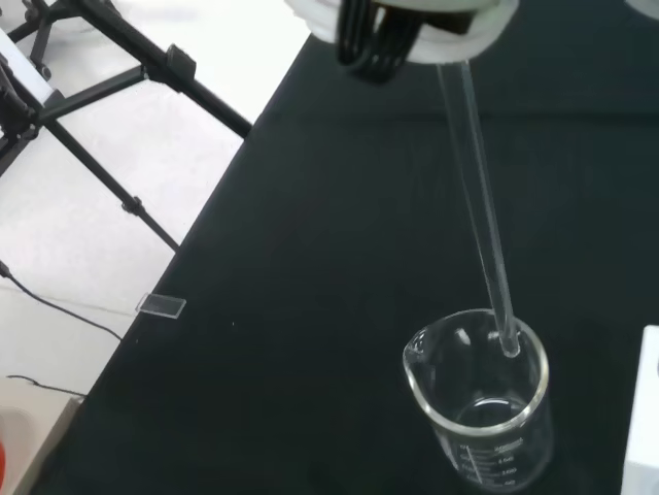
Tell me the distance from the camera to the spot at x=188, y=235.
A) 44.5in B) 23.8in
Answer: B
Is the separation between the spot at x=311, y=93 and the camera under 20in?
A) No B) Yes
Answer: A
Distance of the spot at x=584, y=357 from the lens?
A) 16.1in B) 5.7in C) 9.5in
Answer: A
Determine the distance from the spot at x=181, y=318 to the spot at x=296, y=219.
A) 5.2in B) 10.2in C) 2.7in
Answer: A
